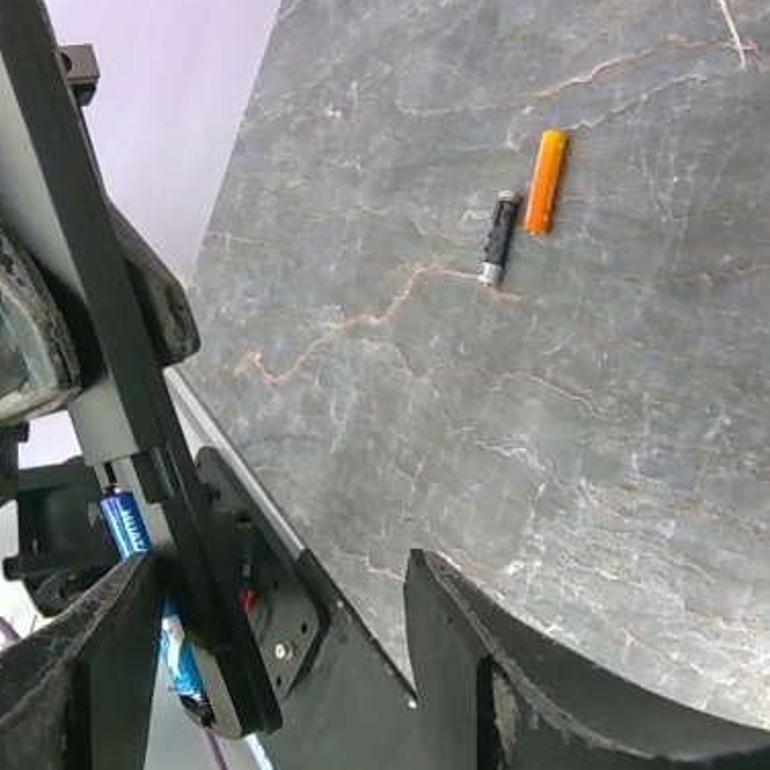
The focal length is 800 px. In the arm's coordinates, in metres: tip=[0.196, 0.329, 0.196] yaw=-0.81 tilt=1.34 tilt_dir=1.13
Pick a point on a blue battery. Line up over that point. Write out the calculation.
Blue battery: at (121, 512)
Going straight down, the gripper lands at: (281, 566)
Gap right in the image ≈ -0.015 m
Gap up in the image ≈ 0.010 m
Image right, in the arm's axes = (cos(yaw), sin(yaw)) = (cos(-0.81), sin(-0.81)) = (0.689, -0.724)
Image up, in the arm's axes = (-sin(yaw), cos(yaw)) = (0.724, 0.689)
Move = gap right * image right + gap up * image up = -0.015 * (0.689, -0.724) + 0.010 * (0.724, 0.689) = (-0.003, 0.018) m
Goal = tip + move = (0.196, 0.329) + (-0.003, 0.018) = (0.193, 0.347) m
Distance to move = sqrt((-0.003)^2 + 0.018^2) = 0.018 m
Lined up before moving (within 0.02 m)? 0.018 < 0.02, so yes
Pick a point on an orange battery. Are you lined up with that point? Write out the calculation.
Orange battery: at (553, 140)
Going straight down, the gripper lands at: (281, 566)
Gap right in the image ≈ -0.056 m (measured in the arm's xy plane; from this camera angle, the point appears right of the landing spot)
Gap up in the image ≈ 0.201 m
Image right, in the arm's axes = (cos(yaw), sin(yaw)) = (cos(-0.81), sin(-0.81)) = (0.689, -0.724)
Image up, in the arm's axes = (-sin(yaw), cos(yaw)) = (0.724, 0.689)
Move = gap right * image right + gap up * image up = -0.056 * (0.689, -0.724) + 0.201 * (0.724, 0.689) = (0.107, 0.179) m
Goal = tip + move = (0.196, 0.329) + (0.107, 0.179) = (0.303, 0.508) m
Distance to move = sqrt(0.107^2 + 0.179^2) = 0.209 m
Lined up (within 0.02 m)? 0.209 >= 0.02, so no
